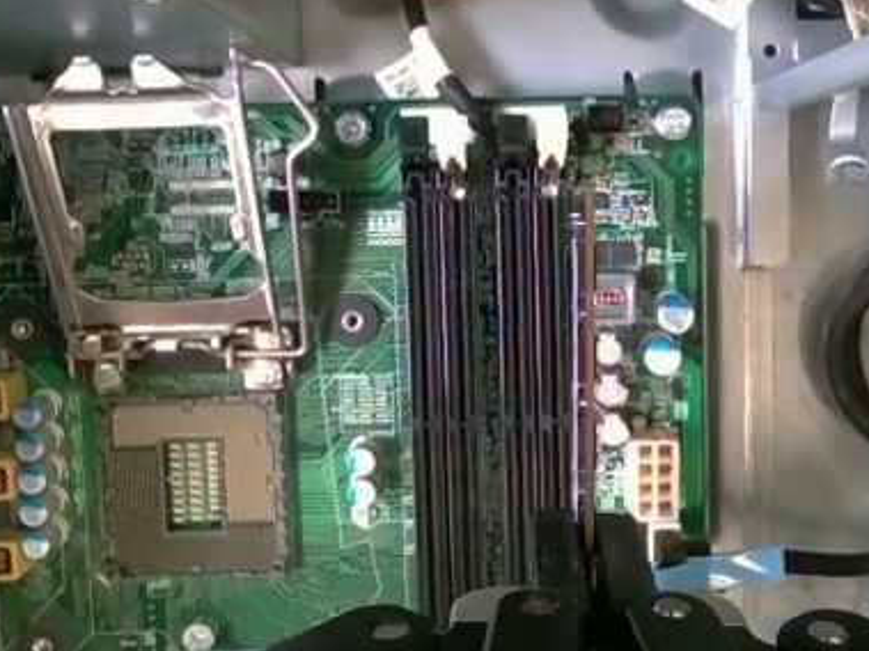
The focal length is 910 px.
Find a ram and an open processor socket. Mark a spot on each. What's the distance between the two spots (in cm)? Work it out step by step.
Ram: pixel (585, 365), depth ≈ 20.1 cm
Open processor socket: pixel (198, 477), depth ≈ 20.8 cm
Offset across the image ≈ 9.3 cm
Depth offset = 20.8 - 20.1 = 0.7 cm
Straight-line distance = √(offset across the image² + depth offset²) = √(9.3² + 0.7²) = 9.3 cm
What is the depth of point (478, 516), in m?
0.21
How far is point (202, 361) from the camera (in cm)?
20.5
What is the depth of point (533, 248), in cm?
20.2
